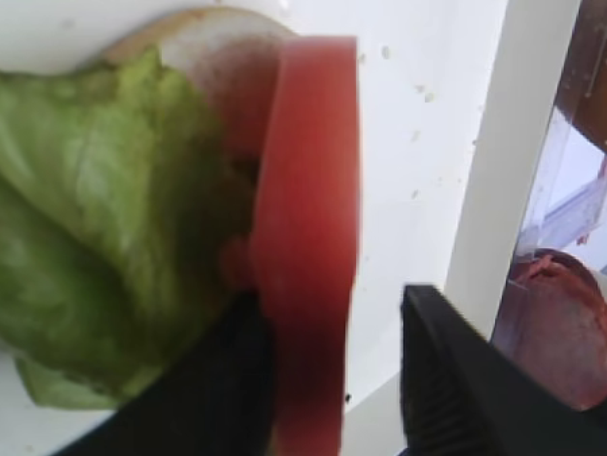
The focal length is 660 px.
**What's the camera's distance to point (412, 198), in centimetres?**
About 24.6 cm.

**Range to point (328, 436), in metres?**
Its depth is about 0.115 m.

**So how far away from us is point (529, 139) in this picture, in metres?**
Approximately 0.257 m.

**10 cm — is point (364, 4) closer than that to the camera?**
No

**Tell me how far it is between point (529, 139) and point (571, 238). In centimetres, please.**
About 18.0 cm apart.

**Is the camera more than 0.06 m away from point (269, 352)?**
Yes

